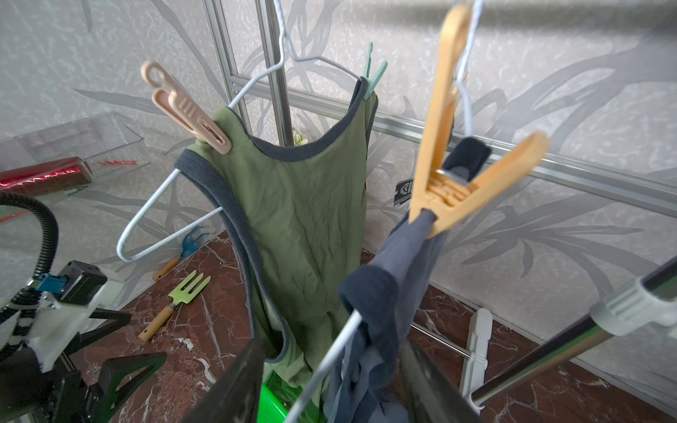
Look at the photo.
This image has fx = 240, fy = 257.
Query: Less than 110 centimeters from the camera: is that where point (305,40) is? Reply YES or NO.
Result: YES.
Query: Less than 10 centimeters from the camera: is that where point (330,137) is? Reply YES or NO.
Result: NO.
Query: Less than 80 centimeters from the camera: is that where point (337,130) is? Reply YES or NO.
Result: YES.
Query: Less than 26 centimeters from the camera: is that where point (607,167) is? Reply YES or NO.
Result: NO.
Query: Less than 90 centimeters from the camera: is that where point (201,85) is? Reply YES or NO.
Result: YES.
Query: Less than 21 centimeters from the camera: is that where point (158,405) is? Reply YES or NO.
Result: NO.
